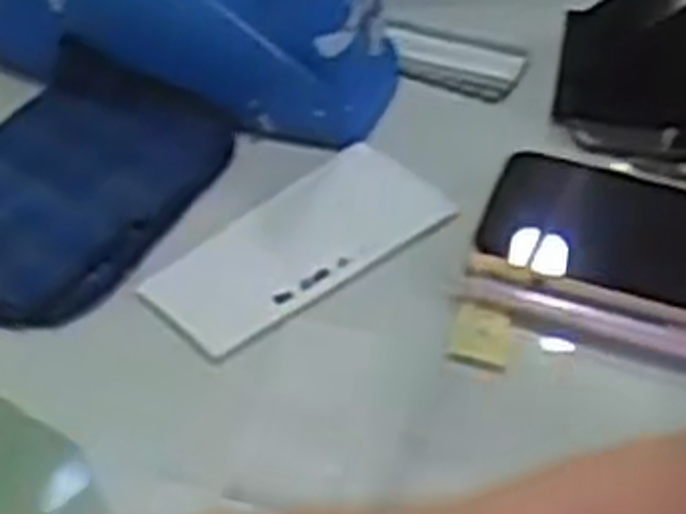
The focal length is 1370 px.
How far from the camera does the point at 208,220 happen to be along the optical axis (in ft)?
2.102

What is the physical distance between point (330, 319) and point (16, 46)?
23.7 cm

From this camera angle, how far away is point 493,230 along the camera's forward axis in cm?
63.3

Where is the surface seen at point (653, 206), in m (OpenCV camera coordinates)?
(0.138, -0.023, 0.640)

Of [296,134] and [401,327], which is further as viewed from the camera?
[296,134]

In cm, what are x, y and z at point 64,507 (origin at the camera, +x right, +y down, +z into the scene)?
(-10.0, 9.0, 48.9)

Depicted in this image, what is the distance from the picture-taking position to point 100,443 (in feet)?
1.860

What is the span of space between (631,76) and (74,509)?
1.189ft

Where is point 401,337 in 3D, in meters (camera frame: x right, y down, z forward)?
(0.025, 0.035, 0.605)

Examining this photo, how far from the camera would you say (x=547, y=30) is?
775mm

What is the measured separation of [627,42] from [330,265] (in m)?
0.188

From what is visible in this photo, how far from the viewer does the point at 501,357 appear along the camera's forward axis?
58.8cm

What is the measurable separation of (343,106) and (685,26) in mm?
166

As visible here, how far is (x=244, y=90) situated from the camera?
686 millimetres

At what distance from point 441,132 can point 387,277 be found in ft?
0.417

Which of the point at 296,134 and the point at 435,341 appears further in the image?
the point at 296,134

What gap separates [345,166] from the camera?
2.228 ft

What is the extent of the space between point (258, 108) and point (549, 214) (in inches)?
6.22

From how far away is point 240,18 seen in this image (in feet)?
2.166

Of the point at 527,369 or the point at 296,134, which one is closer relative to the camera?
the point at 527,369

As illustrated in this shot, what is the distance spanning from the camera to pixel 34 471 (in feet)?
1.609
